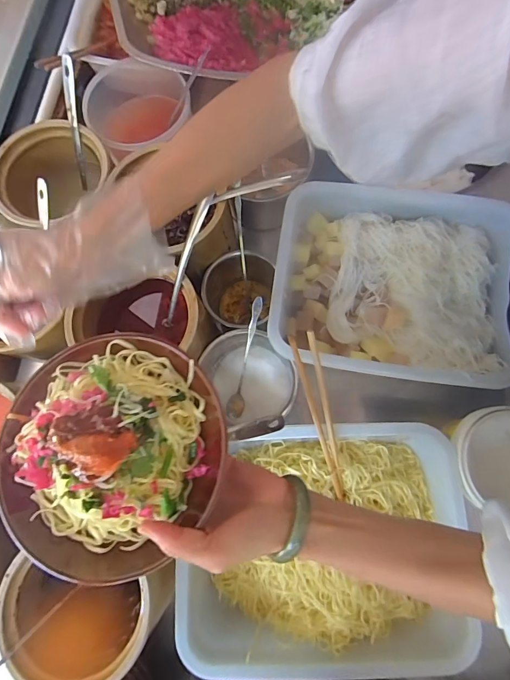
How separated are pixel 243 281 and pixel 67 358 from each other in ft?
1.17

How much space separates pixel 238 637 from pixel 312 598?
101 mm

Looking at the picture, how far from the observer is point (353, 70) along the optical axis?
262mm

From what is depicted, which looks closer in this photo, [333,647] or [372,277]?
[333,647]

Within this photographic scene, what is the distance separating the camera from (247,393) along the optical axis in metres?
0.56

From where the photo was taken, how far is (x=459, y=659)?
41.4 centimetres

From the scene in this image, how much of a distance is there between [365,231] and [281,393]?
0.27 metres

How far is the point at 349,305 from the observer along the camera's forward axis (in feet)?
1.85

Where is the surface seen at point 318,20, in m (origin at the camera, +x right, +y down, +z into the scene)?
(0.100, -0.505, 0.598)

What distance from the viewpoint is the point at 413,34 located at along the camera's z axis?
22.8 cm

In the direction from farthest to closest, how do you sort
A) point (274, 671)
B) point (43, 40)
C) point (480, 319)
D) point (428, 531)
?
point (43, 40) → point (480, 319) → point (274, 671) → point (428, 531)

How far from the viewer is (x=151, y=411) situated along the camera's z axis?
0.995 ft

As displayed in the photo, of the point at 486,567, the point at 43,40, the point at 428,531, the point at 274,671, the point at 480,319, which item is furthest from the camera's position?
the point at 43,40

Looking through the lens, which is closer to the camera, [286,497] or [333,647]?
[286,497]

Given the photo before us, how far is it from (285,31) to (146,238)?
1.732 ft

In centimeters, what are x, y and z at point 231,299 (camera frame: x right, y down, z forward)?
(-3.8, -6.7, 63.8)

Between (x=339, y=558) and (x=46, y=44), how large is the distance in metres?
1.05

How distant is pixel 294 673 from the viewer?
1.380 feet

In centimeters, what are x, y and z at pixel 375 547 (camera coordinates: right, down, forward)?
(10.0, 17.1, 31.5)

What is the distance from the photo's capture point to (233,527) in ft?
0.95

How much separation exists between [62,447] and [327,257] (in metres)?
0.43

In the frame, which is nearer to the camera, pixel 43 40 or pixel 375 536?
pixel 375 536

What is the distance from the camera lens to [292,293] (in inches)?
23.86
